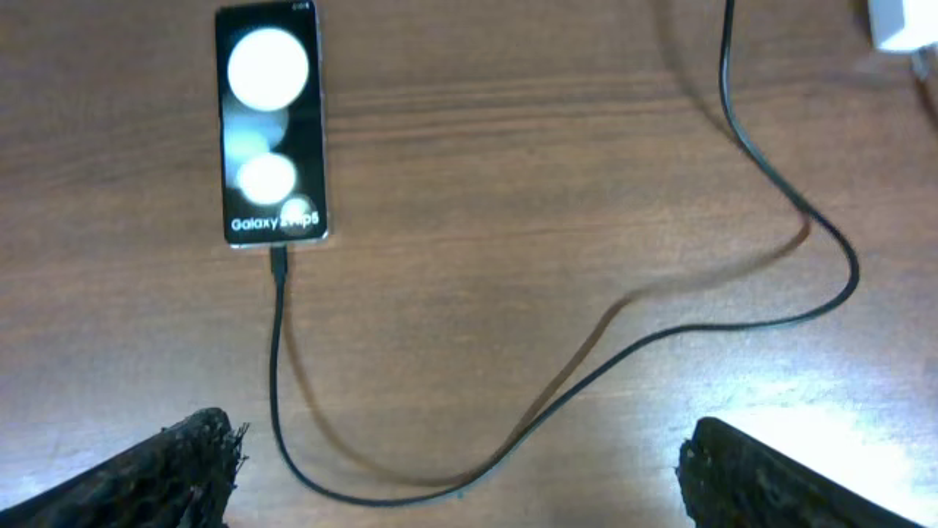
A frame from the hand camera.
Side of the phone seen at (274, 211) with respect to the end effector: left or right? To reach the phone seen at (274, 211), the hand has to go left.
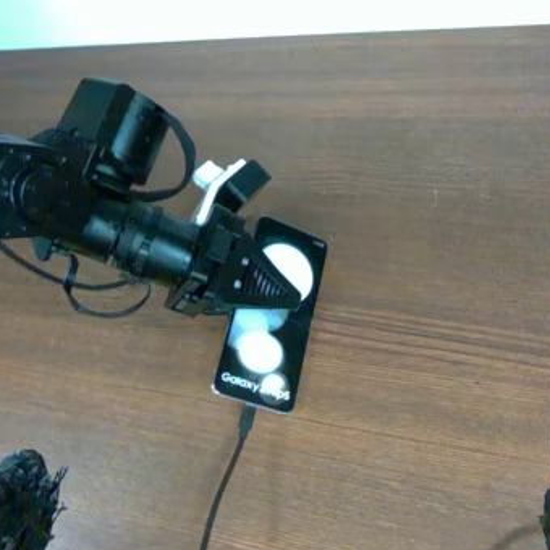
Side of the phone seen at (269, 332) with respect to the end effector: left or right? To reach the phone seen at (269, 332), the hand has to go left.
